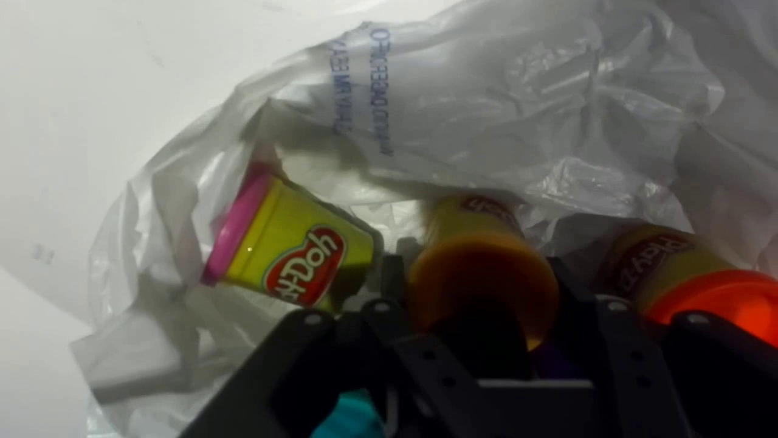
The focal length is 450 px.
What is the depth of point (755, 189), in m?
0.155
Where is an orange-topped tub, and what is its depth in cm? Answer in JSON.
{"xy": [474, 246], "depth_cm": 13.9}
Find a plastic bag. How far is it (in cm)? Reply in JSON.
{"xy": [468, 103], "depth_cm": 14.7}
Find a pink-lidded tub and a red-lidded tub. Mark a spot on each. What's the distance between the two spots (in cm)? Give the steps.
Pink-lidded tub: pixel (289, 246), depth ~ 15.7 cm
Red-lidded tub: pixel (681, 276), depth ~ 15.4 cm
Difference across the image ~ 13.6 cm
Depth difference = 15.7 - 15.4 = 0.3 cm
Straight-line distance = sqrt(difference across the image**2 + depth difference**2) = sqrt(13.6**2 + 0.3**2) = 13.6 cm
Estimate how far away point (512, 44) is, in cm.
14.1
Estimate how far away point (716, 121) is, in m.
0.149
